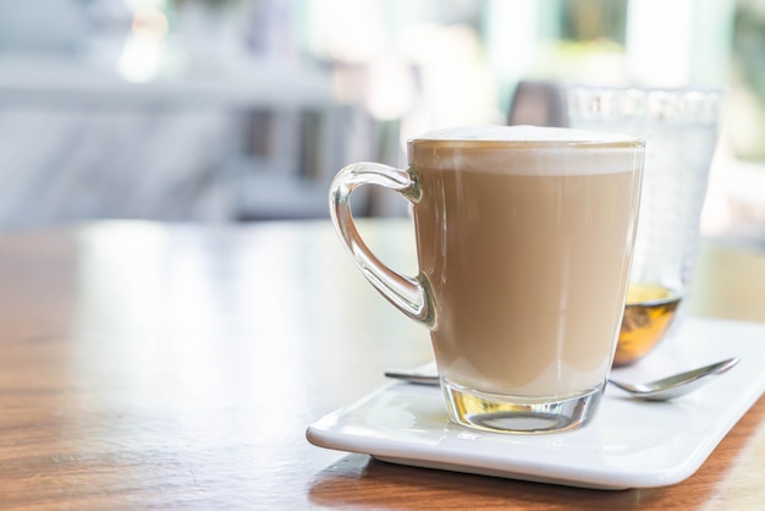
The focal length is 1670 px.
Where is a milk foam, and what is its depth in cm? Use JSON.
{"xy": [527, 150], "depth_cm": 56.8}
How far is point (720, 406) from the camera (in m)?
0.621
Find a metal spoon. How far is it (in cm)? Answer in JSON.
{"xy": [632, 389], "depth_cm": 63.1}
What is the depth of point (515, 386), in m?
0.591
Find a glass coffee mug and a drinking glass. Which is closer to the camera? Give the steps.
Glass coffee mug: pixel (511, 265), depth ≈ 58.1 cm
Drinking glass: pixel (661, 196), depth ≈ 76.6 cm
Comparison: 58.1 < 76.6
Closer to the camera: glass coffee mug
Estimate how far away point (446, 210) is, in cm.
58.9
